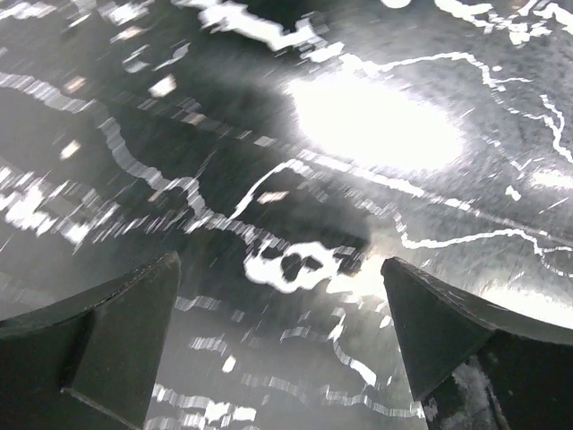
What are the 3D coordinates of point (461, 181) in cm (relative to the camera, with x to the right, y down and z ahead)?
(8.1, -1.7, 16.2)

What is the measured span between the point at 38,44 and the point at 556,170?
232 mm

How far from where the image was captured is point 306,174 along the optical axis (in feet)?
0.515

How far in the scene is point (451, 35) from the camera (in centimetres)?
14.5

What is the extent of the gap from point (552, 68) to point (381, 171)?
0.282ft

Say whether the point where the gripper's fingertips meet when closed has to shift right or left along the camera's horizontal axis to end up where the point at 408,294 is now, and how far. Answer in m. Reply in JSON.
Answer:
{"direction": "right", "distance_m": 0.045}

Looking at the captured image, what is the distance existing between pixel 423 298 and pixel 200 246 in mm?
99

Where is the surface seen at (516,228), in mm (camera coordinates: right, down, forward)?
(112, 5, 170)

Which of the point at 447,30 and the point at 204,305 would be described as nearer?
the point at 447,30

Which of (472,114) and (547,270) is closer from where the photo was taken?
(472,114)

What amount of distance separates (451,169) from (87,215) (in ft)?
0.549

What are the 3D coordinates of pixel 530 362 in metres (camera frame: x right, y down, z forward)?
(0.044, 0.026, 0.063)

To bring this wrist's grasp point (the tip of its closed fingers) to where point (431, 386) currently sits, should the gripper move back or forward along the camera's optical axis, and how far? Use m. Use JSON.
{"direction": "back", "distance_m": 0.046}

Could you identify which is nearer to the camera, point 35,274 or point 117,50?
point 117,50

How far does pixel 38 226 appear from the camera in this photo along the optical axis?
156 mm

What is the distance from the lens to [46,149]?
0.147 m

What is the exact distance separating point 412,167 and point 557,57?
0.076 meters

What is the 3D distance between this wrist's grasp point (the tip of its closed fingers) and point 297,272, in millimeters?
22

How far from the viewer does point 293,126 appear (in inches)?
5.95

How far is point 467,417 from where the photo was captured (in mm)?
84

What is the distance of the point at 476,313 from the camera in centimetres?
8.7

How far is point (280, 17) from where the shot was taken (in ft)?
0.459

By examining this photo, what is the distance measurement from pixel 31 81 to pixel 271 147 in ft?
0.331

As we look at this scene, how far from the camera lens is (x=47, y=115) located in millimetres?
144

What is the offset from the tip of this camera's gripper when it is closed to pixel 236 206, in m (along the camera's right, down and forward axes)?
(-0.021, -0.025, 0.010)
